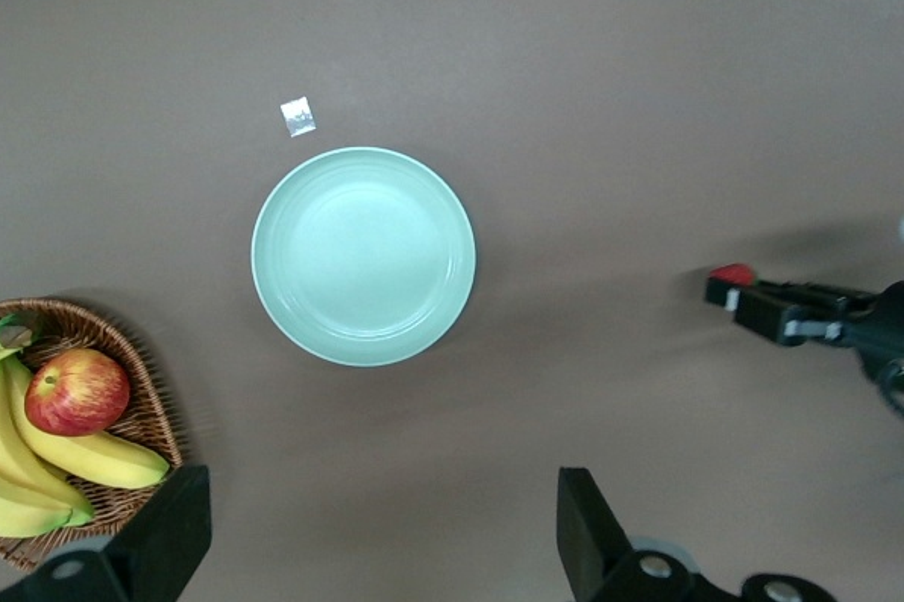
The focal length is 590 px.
Operator: Seen in the photo, is the small white tag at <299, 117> positioned left or right of the apple?
Robot: right
Operator: From the camera's perspective, does the hand sit right or left of the pale mint-green round plate at <363, 253>?
Robot: right
Operator: If the gripper moves 0.49 m forward, will its fingertips undershoot the apple?
Robot: no
Operator: Is advancing the gripper 0.2 m too little to take its fingertips up to the pale mint-green round plate at <363, 253>?
Robot: yes
Operator: For reaching the pale mint-green round plate at <363, 253>, does the apple go up or down in the picture?
Robot: up
